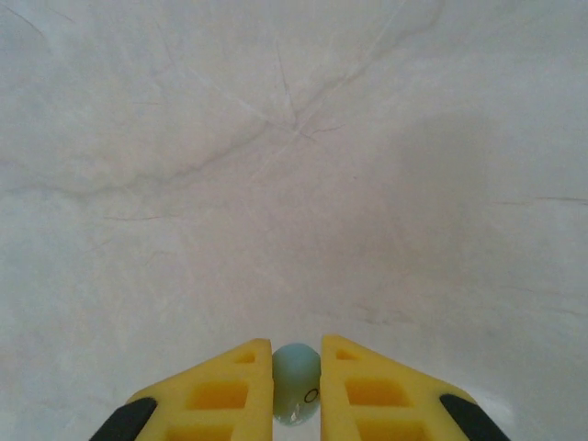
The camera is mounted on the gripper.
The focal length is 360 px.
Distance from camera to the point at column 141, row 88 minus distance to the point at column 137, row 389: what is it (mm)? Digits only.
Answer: -31
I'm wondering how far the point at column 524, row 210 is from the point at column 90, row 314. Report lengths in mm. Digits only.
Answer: 185
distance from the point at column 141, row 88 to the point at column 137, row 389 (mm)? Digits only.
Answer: 137
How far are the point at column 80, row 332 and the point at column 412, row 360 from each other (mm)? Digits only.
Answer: 157
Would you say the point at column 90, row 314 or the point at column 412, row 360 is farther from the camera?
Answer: point at column 90, row 314
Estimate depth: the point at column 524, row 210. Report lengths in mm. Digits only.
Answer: 103
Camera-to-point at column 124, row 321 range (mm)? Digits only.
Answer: 167
